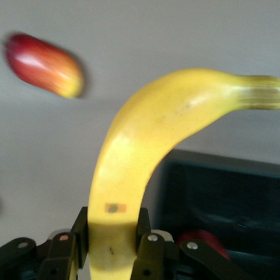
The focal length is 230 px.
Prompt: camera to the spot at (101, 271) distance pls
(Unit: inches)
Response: The camera is 5.1 in from the spot at (101, 271).

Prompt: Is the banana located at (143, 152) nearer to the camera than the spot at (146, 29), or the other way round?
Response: The banana located at (143, 152) is nearer.

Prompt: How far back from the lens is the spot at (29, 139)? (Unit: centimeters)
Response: Around 37.1 cm.

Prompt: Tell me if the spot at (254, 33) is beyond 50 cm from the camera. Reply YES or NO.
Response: NO

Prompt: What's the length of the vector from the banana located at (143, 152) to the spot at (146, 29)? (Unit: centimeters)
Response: Roughly 27.3 cm.

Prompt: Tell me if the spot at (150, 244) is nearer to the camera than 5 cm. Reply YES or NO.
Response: NO

